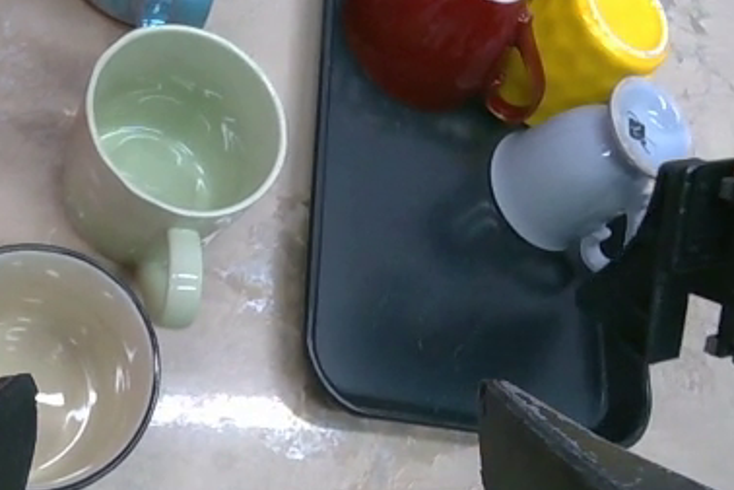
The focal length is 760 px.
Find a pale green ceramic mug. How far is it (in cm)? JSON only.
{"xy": [181, 131], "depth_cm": 38.4}
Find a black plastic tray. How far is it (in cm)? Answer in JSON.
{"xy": [428, 298], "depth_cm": 44.8}
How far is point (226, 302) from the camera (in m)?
0.393
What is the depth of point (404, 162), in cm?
47.1
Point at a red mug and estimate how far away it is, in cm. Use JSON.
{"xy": [435, 16], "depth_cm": 43.4}
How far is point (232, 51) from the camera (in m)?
0.332
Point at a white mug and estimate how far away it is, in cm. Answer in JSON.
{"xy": [575, 172], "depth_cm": 44.5}
